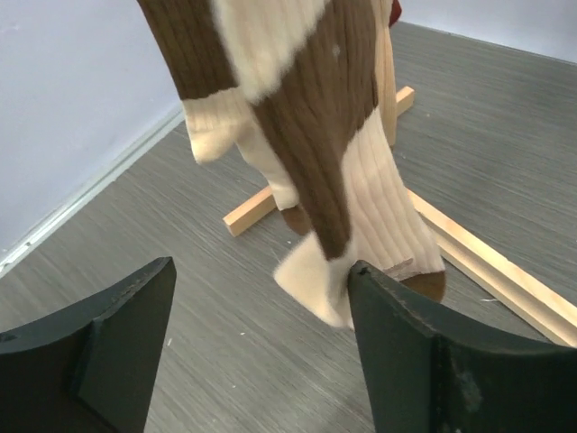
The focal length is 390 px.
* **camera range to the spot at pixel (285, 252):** 39.2 cm
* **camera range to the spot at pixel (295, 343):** 33.9 cm
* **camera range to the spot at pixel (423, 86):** 50.2 cm
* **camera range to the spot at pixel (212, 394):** 32.3 cm
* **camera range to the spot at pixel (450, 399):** 7.0 cm
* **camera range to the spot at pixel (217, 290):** 37.8 cm
